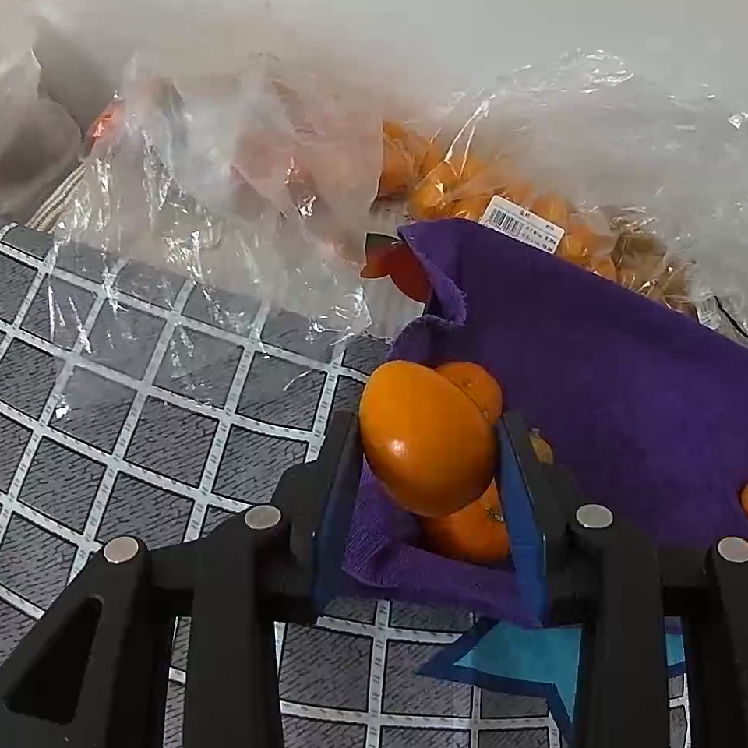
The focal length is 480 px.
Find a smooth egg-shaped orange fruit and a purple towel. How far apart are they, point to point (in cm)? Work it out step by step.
Smooth egg-shaped orange fruit: at (427, 439), depth ~ 10.6 cm
Purple towel: at (661, 415), depth ~ 28.1 cm
Gap in the image plane ~ 15.9 cm
Depth gap = 28.1 - 10.6 = 17.5 cm
Total distance = sqrt(gap in the image plane**2 + depth gap**2) = sqrt(15.9**2 + 17.5**2) = 23.6 cm
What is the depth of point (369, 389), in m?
0.119
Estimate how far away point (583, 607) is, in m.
0.062
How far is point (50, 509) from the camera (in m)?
0.138
